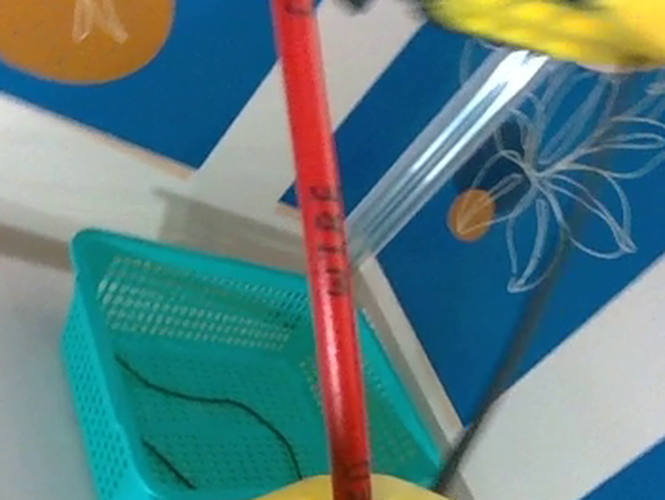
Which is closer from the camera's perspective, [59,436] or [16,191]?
[59,436]

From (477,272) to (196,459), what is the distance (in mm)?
346

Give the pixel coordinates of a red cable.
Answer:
(312, 172)

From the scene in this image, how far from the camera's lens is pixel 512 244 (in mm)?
775

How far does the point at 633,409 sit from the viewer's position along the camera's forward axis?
25.07 inches

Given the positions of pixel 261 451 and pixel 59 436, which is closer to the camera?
pixel 59 436

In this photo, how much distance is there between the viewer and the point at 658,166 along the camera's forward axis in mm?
677

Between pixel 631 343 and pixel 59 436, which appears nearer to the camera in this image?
pixel 59 436

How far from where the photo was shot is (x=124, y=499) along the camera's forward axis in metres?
0.52

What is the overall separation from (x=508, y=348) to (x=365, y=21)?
352 millimetres

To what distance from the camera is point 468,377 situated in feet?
2.53

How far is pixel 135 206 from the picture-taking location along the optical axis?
2.593 ft

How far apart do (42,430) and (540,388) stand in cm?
44.2

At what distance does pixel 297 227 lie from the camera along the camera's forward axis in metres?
0.89

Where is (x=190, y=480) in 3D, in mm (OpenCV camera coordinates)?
(-122, 199, 648)

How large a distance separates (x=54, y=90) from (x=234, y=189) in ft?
0.73

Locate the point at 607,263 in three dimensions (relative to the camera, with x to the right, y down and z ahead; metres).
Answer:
(0.256, 0.012, 0.690)

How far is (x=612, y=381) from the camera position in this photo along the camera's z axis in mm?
656
